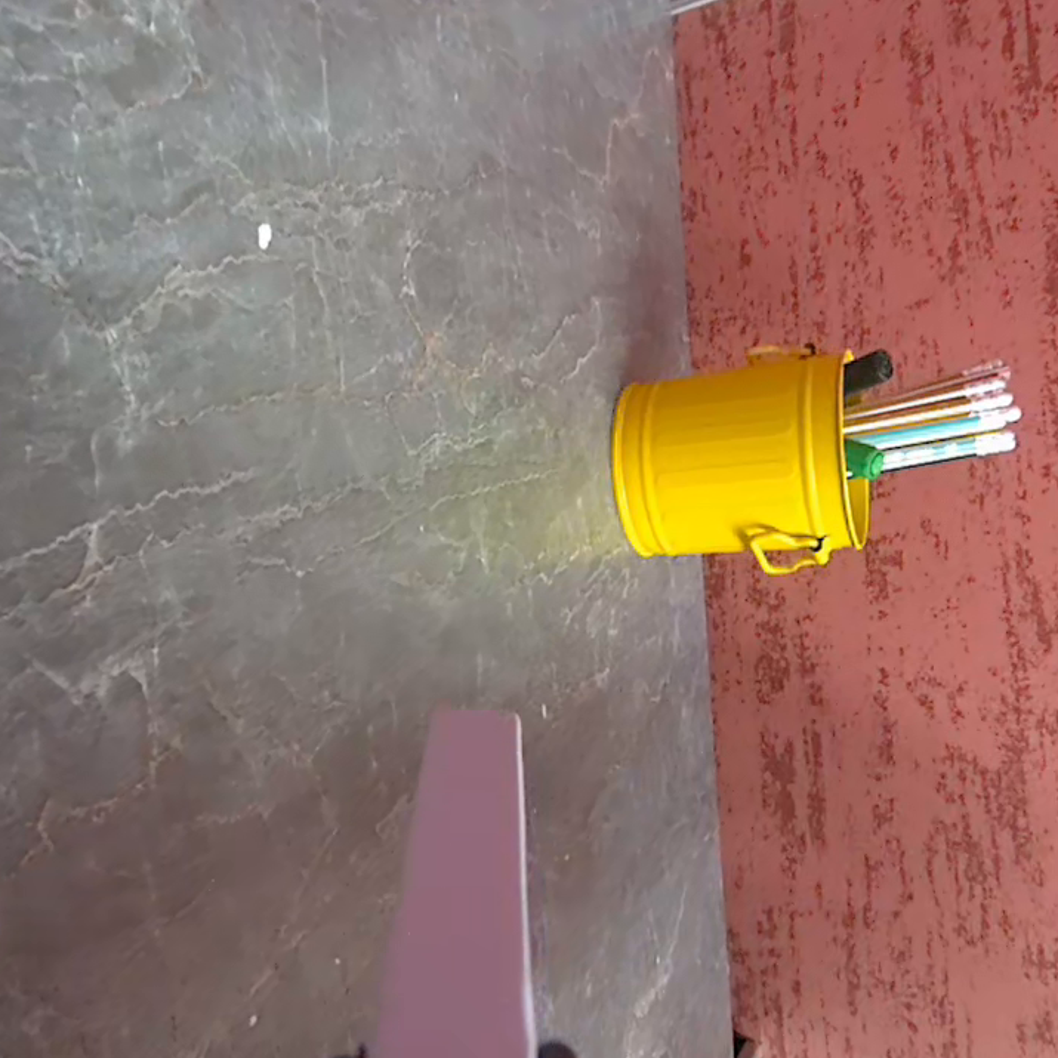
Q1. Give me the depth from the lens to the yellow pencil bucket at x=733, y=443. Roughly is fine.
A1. I'd estimate 50 cm.

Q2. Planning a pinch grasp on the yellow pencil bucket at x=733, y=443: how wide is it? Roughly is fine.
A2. I'd put it at 11 cm.

